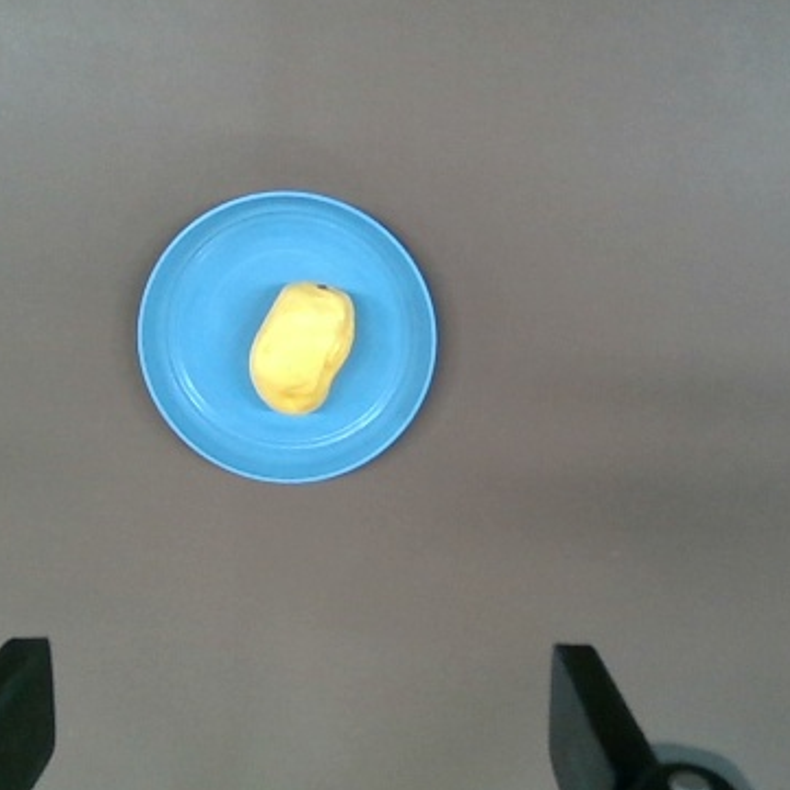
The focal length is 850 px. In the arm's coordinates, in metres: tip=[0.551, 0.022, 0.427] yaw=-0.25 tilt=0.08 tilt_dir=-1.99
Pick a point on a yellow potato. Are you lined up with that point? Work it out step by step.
Yellow potato: at (305, 338)
Going straight down, the gripper lands at: (352, 325)
Gap right in the picture ≈ -0.030 m
Gap up in the picture ≈ -0.005 m
Picture right, in the arm's axes = (cos(yaw), sin(yaw)) = (cos(-0.25), sin(-0.25)) = (0.969, -0.247)
Picture up, in the arm's axes = (-sin(yaw), cos(yaw)) = (0.247, 0.969)
Move = gap right × picture right + gap up × picture up = -0.030 × (0.969, -0.247) + (-0.005) × (0.247, 0.969) = (-0.030, 0.003) m
New position = tip + move = (0.551, 0.022) + (-0.030, 0.003) = (0.521, 0.025) m
Distance to move = √((-0.030)² + 0.003²) = 0.030 m
Lined up (within 0.02 m)? 0.030 ≥ 0.02, so no
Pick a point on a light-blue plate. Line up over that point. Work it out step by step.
Light-blue plate: at (217, 279)
Going straight down, the gripper lands at: (352, 325)
Gap right in the picture ≈ -0.091 m
Gap up in the picture ≈ 0.028 m
Picture right, in the arm's axes = (cos(yaw), sin(yaw)) = (cos(-0.25), sin(-0.25)) = (0.969, -0.247)
Picture up, in the arm's axes = (-sin(yaw), cos(yaw)) = (0.247, 0.969)
Move = gap right × picture right + gap up × picture up = -0.091 × (0.969, -0.247) + 0.028 × (0.247, 0.969) = (-0.081, 0.050) m
New position = tip + move = (0.551, 0.022) + (-0.081, 0.050) = (0.470, 0.072) m
Distance to move = √((-0.081)² + 0.050²) = 0.095 m
Lined up already (within 0.02 m)? 0.095 ≥ 0.02, so no
